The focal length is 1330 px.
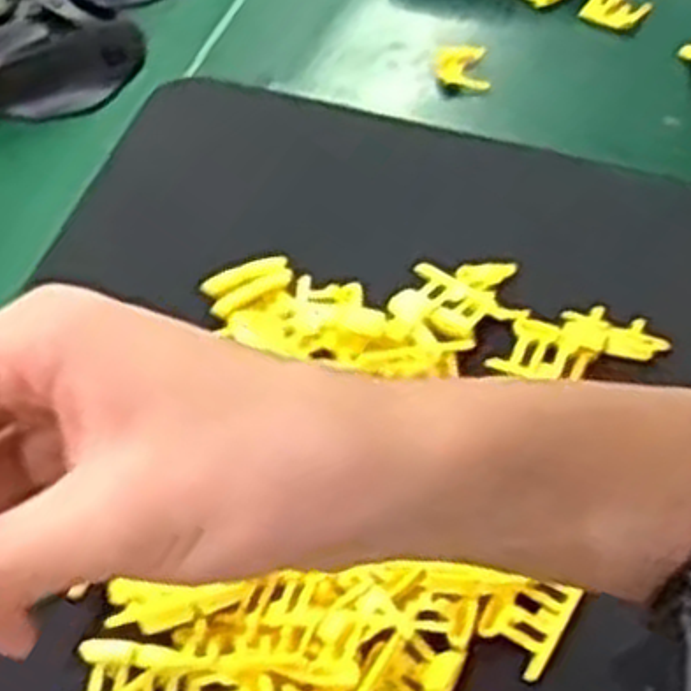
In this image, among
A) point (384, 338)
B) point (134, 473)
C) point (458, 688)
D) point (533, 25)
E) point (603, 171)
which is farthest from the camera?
point (533, 25)

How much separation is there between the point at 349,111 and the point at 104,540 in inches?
15.60

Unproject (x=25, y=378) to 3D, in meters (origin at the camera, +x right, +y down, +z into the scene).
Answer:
(-0.074, 0.008, 0.309)

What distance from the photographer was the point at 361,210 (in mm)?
697

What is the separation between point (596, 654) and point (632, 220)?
0.875 ft

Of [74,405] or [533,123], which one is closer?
[74,405]

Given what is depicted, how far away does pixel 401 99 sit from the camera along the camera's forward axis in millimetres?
657

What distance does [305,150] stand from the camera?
0.68 m

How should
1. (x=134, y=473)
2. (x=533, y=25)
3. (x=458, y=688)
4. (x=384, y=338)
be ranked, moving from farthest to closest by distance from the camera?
(x=533, y=25)
(x=384, y=338)
(x=458, y=688)
(x=134, y=473)

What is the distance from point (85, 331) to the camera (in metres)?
0.31

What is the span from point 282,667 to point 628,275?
32.6cm

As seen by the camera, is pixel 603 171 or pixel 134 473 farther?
pixel 603 171

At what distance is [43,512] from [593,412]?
14.3cm

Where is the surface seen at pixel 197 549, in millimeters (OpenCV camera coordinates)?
(-33, 46, 304)

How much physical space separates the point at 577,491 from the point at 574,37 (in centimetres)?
42.1

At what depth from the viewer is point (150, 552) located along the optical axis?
301 mm

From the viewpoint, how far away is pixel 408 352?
0.52 m

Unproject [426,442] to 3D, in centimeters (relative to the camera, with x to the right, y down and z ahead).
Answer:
(1.9, 2.3, 31.9)

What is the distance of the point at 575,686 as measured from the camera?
0.45 meters

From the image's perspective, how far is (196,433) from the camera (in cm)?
29.8

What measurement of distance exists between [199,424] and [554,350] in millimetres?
273

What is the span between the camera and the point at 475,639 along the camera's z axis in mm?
461

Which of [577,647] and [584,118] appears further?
[584,118]
